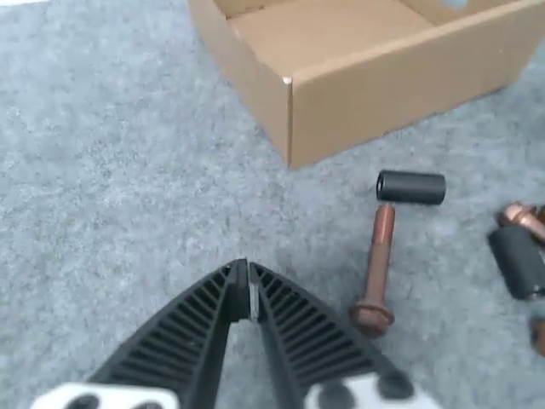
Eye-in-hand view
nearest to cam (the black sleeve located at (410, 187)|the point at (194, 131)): the black sleeve located at (410, 187)
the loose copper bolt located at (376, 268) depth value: 0.190 m
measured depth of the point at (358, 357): 0.086 m
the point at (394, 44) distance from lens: 0.194 m
